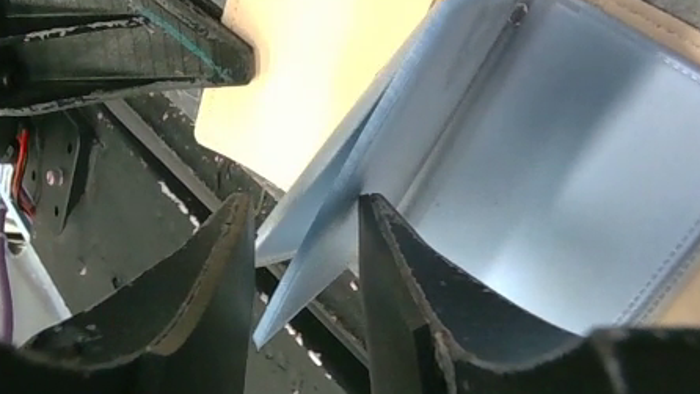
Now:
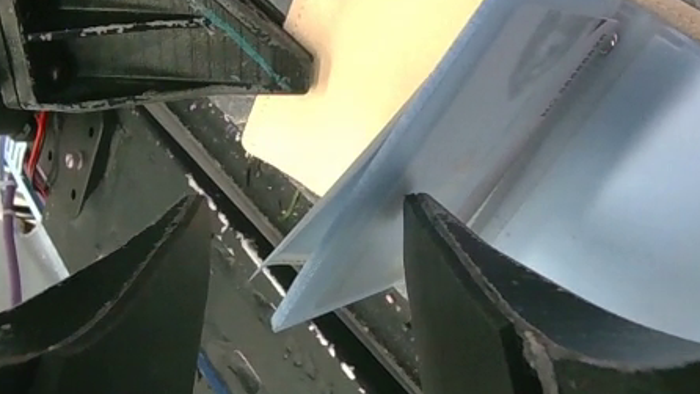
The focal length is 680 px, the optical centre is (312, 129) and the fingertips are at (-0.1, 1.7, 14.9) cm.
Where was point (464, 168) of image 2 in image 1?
[403, 152]
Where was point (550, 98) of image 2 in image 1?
[472, 73]
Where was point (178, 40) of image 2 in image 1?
[120, 39]
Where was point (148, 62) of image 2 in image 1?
[94, 62]
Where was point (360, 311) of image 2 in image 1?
[328, 301]
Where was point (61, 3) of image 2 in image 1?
[6, 12]
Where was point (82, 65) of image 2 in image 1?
[31, 70]
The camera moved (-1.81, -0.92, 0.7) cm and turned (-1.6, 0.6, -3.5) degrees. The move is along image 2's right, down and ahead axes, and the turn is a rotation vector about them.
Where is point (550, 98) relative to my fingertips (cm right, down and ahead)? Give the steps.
In image 1: (472, 73)
Lens distortion: small
Without the rotation = (472, 73) rotated by (1.6, -0.6, 3.5) degrees = (469, 64)
Disparity in x = 469 - 550 = -81 px
Pixels from centre = 469 - 312 = 157 px
Depth = (focal length * move right - pixels from centre * move ahead) / disparity = (680 * (-1.81) - 157 * 0.7) / (-81) = (-1230.8 - 109.9) / (-81) = -1340.7 / (-81) = 16.6 cm
Right of the camera = (x - centre x) * depth / focal length = (550 - 312) * 16.6 / 680 = 5.8 cm
Down from the camera = (y - centre y) * depth / focal length = (98 - 129) * 16.6 / 680 = -0.8 cm
From the fingertips = (right, down, depth) - fingertips = (5.8, -0.8, 16.6) - (-0.1, 1.7, 14.9) = (5.9, -2.5, 1.7) cm
Between the fingers? no
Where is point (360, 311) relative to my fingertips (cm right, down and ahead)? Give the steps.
In image 1: (328, 301)
Lens distortion: small
Without the rotation = (328, 301) rotated by (1.6, -0.6, 3.5) degrees = (311, 281)
Disparity in x = 311 - 360 = -49 px
Pixels from centre = 311 - 312 = -1 px
Depth = (focal length * move right - pixels from centre * move ahead) / disparity = (680 * (-1.81) - (-1) * 0.7) / (-49) = (-1230.8 - (-0.7)) / (-49) = -1230.1 / (-49) = 25.1 cm
Right of the camera = (x - centre x) * depth / focal length = (360 - 312) * 25.1 / 680 = 1.8 cm
Down from the camera = (y - centre y) * depth / focal length = (311 - 129) * 25.1 / 680 = 6.7 cm
From the fingertips = (right, down, depth) - fingertips = (1.8, 6.7, 25.1) - (-0.1, 1.7, 14.9) = (1.9, 5.0, 10.2) cm
Between the fingers? no
